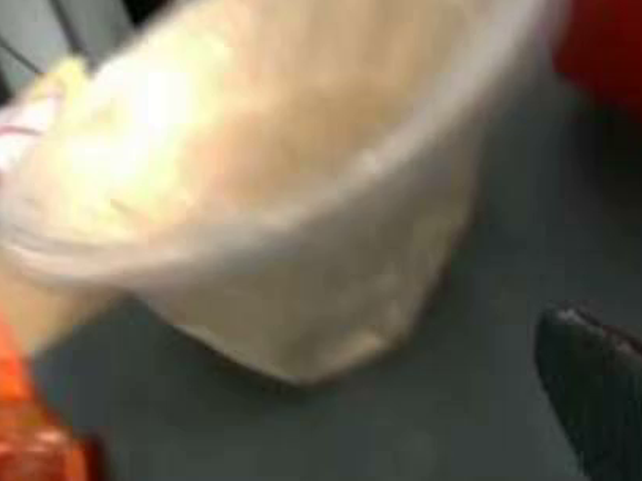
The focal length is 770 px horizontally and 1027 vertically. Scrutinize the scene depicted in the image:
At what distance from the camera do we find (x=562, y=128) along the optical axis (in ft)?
0.883

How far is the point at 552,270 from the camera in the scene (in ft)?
0.737

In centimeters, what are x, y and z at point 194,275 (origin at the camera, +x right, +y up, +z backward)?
(-2.8, -0.6, -16.9)

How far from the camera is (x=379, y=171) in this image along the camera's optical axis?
0.532ft

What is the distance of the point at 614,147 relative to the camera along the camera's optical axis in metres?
0.250

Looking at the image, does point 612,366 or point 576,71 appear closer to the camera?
point 612,366

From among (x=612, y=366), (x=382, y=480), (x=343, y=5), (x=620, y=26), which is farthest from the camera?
(x=343, y=5)

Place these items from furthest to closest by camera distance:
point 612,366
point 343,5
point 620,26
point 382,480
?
point 343,5 → point 620,26 → point 382,480 → point 612,366

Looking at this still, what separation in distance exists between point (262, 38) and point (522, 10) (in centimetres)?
14.6

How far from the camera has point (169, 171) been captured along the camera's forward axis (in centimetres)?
30.8

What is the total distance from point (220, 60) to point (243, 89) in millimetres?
13

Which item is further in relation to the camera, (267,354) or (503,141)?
(503,141)

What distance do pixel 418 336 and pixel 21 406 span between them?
0.141 meters

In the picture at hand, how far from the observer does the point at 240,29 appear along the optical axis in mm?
310

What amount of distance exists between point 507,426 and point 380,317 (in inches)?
1.61

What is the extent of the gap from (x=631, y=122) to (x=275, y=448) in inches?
5.14

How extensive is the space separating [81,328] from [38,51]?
1.402m

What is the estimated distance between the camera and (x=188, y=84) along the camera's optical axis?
1.026 ft

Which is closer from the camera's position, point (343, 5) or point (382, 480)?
point (382, 480)

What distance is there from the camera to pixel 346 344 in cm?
22.0

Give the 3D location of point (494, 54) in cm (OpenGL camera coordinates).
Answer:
(3.5, 2.9, -17.3)

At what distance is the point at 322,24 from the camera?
29.3 centimetres

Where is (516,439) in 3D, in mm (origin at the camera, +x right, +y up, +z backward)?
(44, -35, -189)
